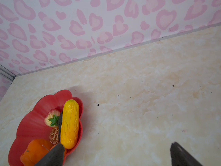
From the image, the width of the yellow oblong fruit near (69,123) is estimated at 4.6 cm.
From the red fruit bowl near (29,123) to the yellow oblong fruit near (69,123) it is 20.3 cm.
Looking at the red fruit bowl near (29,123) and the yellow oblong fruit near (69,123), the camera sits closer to the yellow oblong fruit.
